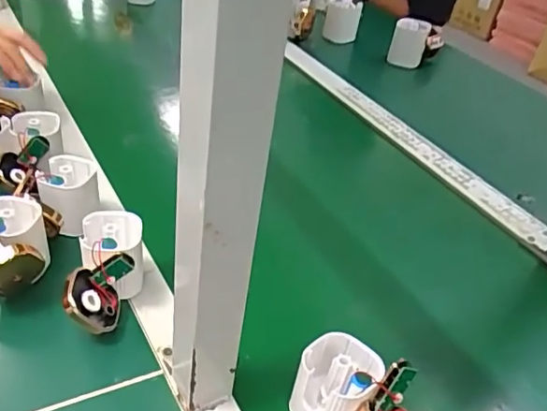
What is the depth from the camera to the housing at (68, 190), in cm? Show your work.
Edge pixels: (69, 154), (70, 236)
Real size across the line of sight ≈ 8.5 cm
Size in pixels = √((70 - 69)² + (236 - 154)²) = 82 px
Focal length ≈ 560 px
Depth = focal length × real size / size in pixels = 560 × 8.5 / 82 = 58.0 cm
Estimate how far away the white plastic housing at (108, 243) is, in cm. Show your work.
Edge pixels: (120, 210), (120, 299)
Real size across the line of sight ≈ 8.2 cm
Size in pixels = 299 - 210 = 89 px
Depth = focal length × real size / size in pixels = 560 × 8.2 / 89 = 51.6 cm
